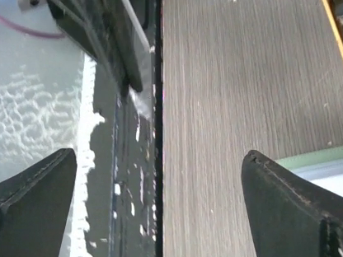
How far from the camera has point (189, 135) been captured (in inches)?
15.21

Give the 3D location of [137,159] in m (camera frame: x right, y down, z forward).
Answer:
(-0.040, 0.036, 0.418)

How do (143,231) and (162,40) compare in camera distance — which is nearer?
(143,231)

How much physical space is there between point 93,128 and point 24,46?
0.882 feet

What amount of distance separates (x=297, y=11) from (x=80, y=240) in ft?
1.16

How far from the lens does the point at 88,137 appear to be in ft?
1.54

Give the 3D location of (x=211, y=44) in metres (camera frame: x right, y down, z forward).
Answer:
(0.045, -0.095, 0.401)

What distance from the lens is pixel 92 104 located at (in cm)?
48.0

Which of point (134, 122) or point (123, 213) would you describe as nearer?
point (123, 213)

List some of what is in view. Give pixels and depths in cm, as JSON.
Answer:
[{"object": "card", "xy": [128, 3], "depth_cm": 17.5}]

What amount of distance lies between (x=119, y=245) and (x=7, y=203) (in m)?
0.33

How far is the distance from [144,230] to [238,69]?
198 millimetres

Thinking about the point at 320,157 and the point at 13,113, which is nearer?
the point at 320,157

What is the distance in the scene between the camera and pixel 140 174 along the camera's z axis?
409 mm

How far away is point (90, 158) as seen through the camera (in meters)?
0.46

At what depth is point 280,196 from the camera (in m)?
0.10

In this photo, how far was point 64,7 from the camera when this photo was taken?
19.8cm

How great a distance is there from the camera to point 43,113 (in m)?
0.54
